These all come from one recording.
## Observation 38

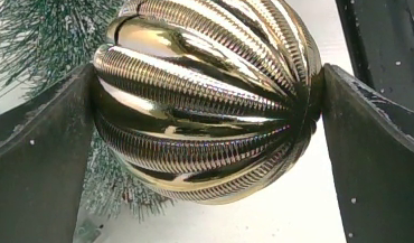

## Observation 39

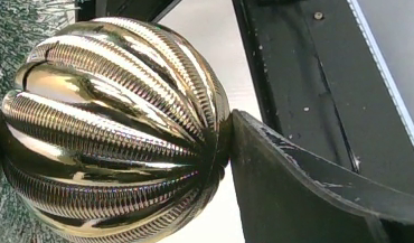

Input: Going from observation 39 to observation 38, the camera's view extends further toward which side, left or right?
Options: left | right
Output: left
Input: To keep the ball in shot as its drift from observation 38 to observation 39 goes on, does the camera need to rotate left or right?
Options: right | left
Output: left
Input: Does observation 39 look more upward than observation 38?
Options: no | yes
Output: yes
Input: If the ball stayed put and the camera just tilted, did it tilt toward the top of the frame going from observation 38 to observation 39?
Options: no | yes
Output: yes
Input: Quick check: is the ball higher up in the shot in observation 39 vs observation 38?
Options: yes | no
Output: no
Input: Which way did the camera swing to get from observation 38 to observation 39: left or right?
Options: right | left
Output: right
